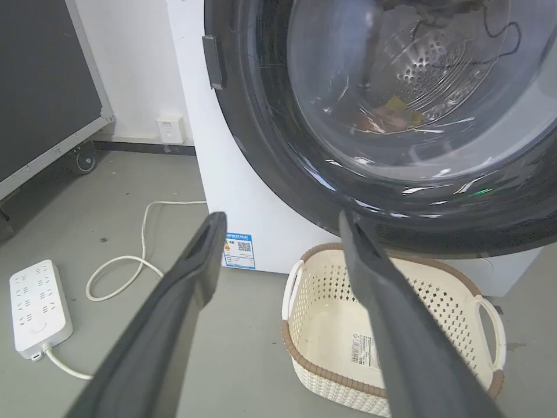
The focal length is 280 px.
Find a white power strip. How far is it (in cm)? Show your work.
Position in the image: (42, 324)
Opposite edges: (12, 317), (66, 304)
Span in the image = sqrt((66 - 12)^2 + (317 - 304)^2) = 56 px
Actual span ≈ 11.2 cm
Distance from the camera = focal length * actual span / span in the image = 280 * 11.2 / 56 = 56.0 cm
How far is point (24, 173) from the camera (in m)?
0.773
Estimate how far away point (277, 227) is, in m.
0.553
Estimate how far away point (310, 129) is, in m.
0.424
